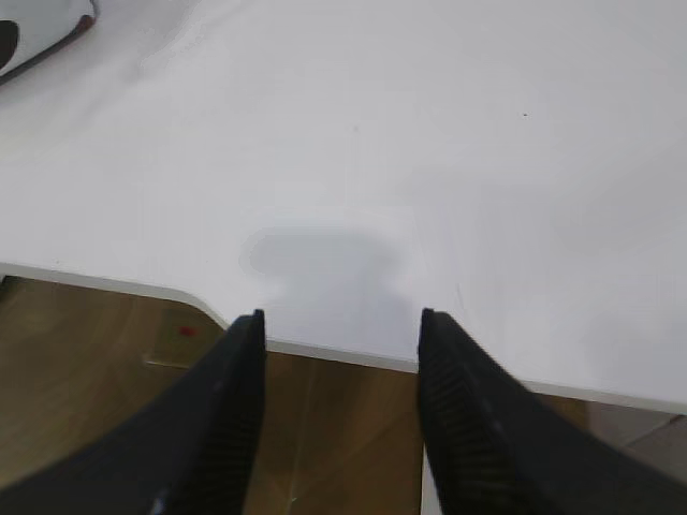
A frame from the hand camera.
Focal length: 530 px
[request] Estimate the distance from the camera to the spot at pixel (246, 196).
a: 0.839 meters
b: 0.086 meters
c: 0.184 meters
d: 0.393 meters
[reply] d
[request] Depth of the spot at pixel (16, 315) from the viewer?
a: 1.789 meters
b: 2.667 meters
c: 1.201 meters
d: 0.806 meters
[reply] c
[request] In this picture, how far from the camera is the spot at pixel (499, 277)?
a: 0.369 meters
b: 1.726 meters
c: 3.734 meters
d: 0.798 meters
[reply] a
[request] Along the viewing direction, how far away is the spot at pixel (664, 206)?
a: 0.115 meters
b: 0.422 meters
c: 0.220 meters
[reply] b
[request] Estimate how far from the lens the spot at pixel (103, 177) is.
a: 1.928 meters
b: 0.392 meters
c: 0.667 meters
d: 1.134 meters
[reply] b
